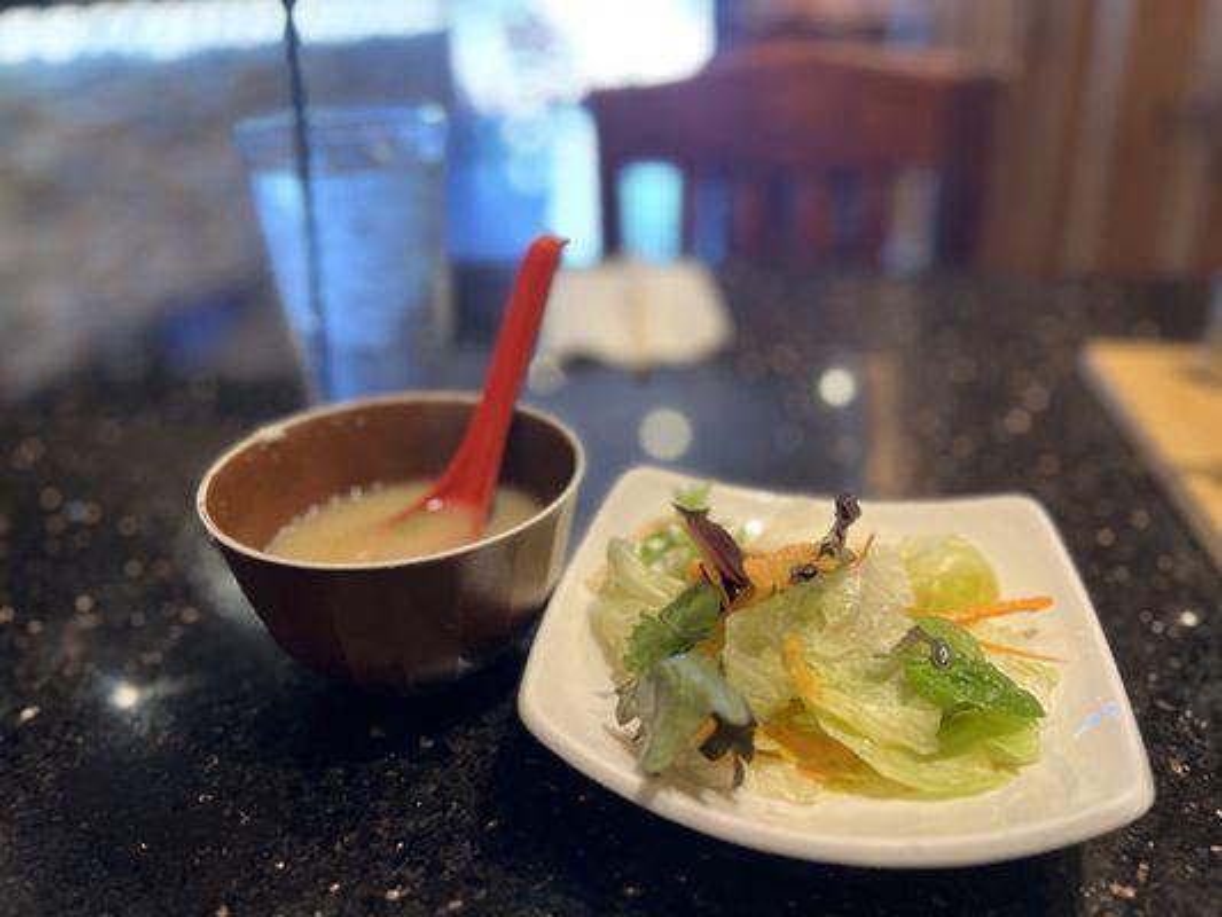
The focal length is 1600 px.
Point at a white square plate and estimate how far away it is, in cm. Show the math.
Location: (863, 826)
Edges: (533, 652), (1138, 739)
Size in pixels = √((1138 − 533)² + (739 − 652)²) = 611 px
Real size ≈ 16.5 cm
Distance = focal length × real size ÷ size in pixels = 1600 × 16.5 ÷ 611 = 43.2 cm
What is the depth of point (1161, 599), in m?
0.554
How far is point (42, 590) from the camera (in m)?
0.579
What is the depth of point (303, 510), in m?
0.532
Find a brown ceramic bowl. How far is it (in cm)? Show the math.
Location: (393, 594)
Edges: (200, 516), (562, 553)
Size in pixels = √((562 − 200)² + (553 − 516)²) = 364 px
Real size ≈ 10.9 cm
Distance = focal length × real size ÷ size in pixels = 1600 × 10.9 ÷ 364 = 47.9 cm
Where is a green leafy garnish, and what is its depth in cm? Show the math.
Location: (964, 675)
Edges: (911, 645), (1039, 716)
Size in pixels = √((1039 − 911)² + (716 − 645)²) = 146 px
Real size ≈ 4.0 cm
Distance = focal length × real size ÷ size in pixels = 1600 × 4.0 ÷ 146 = 43.8 cm
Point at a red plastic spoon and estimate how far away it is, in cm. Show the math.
Location: (496, 397)
Edges: (455, 507), (553, 237)
Size in pixels = √((553 − 455)² + (507 − 237)²) = 287 px
Real size ≈ 9.5 cm
Distance = focal length × real size ÷ size in pixels = 1600 × 9.5 ÷ 287 = 53.0 cm
